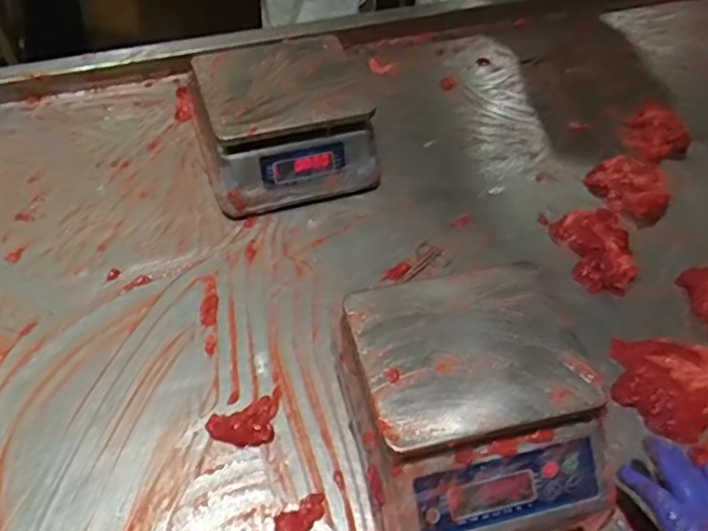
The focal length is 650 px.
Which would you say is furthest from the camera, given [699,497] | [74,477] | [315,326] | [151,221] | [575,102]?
[575,102]

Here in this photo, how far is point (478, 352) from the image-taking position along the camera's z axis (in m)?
0.656

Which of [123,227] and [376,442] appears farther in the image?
[123,227]

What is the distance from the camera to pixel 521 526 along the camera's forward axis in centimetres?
62.8

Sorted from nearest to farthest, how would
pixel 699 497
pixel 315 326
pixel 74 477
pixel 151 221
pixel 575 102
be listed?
pixel 699 497, pixel 74 477, pixel 315 326, pixel 151 221, pixel 575 102

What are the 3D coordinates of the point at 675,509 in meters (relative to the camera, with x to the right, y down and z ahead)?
(0.296, 0.224, 0.597)

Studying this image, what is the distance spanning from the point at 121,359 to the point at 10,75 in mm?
545

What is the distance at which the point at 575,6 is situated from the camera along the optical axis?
42.78 inches

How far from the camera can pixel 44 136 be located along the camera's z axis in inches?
39.27

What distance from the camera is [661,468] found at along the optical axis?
63.0cm

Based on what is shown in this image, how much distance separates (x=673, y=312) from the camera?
2.719 feet

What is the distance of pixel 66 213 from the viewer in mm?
913

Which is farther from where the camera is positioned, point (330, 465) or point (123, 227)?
point (123, 227)

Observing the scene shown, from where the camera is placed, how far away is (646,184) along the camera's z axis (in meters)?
0.929

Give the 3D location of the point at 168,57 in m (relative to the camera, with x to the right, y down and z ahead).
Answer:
(-0.306, -0.344, 1.073)

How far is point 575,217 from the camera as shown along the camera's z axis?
90.3 cm

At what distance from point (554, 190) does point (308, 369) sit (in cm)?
44.9

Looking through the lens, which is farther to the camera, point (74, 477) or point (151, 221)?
point (151, 221)

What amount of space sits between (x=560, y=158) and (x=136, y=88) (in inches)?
27.51

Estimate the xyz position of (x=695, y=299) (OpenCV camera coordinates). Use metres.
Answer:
(0.441, 0.044, 0.840)

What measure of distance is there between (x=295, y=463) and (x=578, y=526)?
0.297 metres

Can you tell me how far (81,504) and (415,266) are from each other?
489 millimetres

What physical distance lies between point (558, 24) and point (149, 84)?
0.698 m
